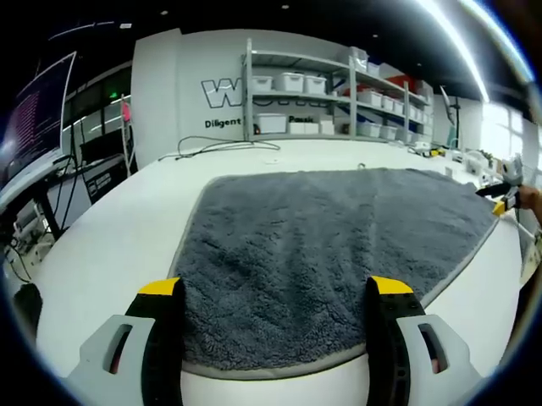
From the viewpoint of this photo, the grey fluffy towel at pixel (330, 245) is 6 inches away.
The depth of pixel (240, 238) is 7 inches.
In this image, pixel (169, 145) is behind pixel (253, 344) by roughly 80 inches.
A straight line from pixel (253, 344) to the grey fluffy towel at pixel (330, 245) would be 4 inches long.
